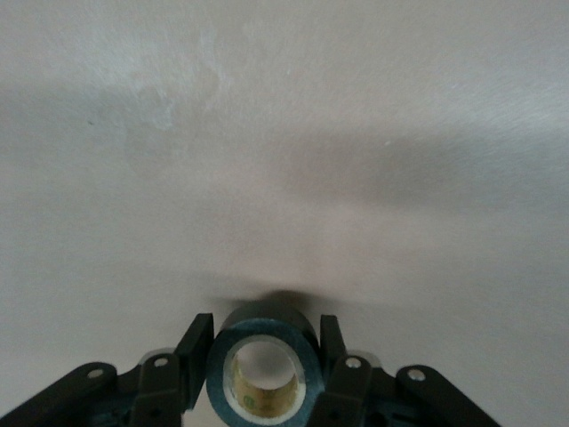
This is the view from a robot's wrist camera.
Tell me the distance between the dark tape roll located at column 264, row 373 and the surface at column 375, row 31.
6.7 in
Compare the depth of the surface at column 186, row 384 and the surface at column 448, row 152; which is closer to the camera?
The surface at column 186, row 384
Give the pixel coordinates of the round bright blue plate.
No round bright blue plate visible
